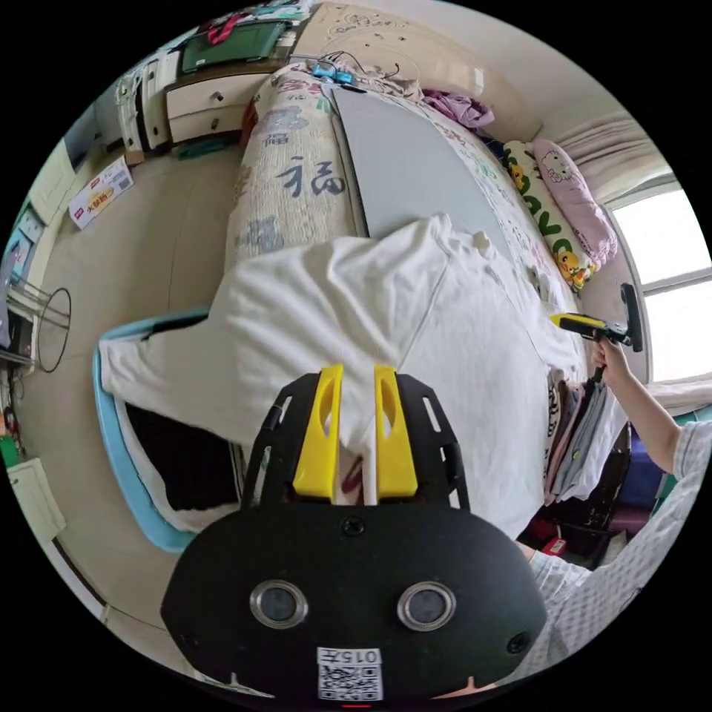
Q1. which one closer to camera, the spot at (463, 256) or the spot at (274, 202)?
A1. The spot at (274, 202) is nearer the lens.

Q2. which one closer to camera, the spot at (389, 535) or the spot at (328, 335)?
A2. The spot at (389, 535) is nearer the lens.

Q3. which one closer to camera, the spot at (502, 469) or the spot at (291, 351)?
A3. The spot at (291, 351) is nearer the lens.

